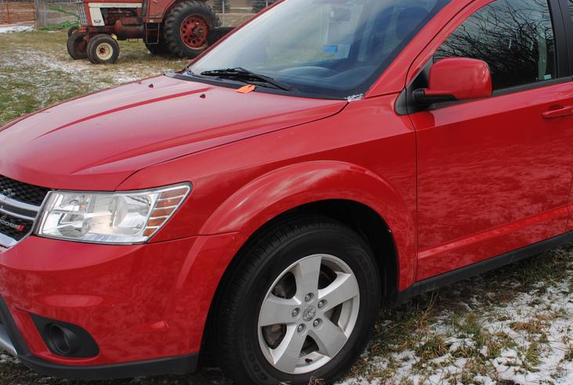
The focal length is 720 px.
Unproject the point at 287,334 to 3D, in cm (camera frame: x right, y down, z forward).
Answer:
(1, 57, 291)

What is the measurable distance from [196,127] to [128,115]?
441 millimetres

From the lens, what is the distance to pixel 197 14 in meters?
17.7

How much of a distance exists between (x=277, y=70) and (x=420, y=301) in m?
1.48

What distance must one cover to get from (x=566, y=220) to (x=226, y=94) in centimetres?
192

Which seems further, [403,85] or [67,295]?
[403,85]

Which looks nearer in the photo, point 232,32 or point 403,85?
point 403,85

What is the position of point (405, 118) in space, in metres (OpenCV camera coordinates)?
(0.52, -0.32, 3.08)

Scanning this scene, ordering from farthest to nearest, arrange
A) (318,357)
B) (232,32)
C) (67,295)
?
(232,32), (318,357), (67,295)

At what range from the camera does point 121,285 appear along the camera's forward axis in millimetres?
2561

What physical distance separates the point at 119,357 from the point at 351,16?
198 cm

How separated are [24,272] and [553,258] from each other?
3151 millimetres

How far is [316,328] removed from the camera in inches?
117

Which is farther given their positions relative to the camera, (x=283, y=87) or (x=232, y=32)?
(x=232, y=32)

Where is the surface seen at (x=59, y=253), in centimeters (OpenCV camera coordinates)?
(-79, 21, 259)

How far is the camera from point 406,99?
3104 mm

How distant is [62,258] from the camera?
2576 millimetres

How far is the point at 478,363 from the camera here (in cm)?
323

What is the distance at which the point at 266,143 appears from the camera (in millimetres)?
2782

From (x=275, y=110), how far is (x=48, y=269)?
3.45 feet

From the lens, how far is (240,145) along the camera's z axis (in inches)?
108

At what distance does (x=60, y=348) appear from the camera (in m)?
2.69

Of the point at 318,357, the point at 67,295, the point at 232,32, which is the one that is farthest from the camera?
the point at 232,32
